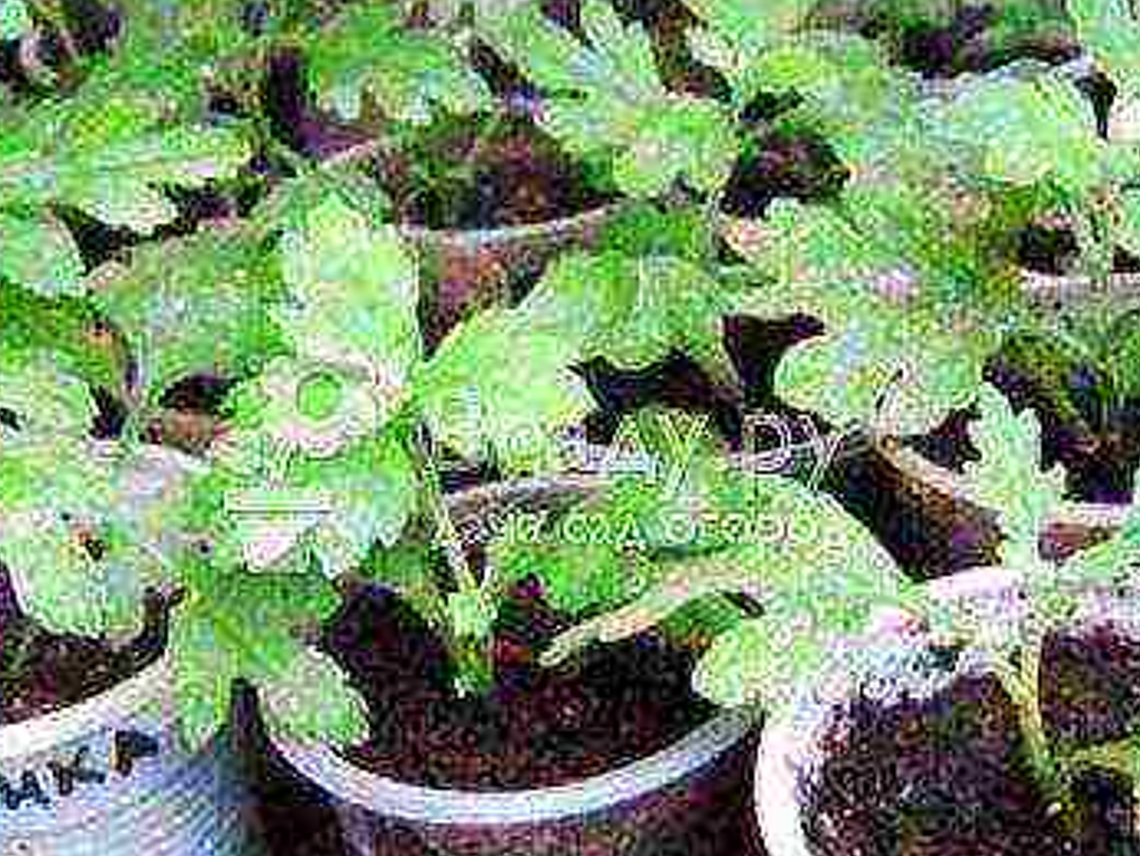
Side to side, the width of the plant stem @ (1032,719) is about 4 millimetres.
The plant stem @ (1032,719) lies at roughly 416 millimetres from the camera.
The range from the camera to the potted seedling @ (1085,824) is 428 millimetres.
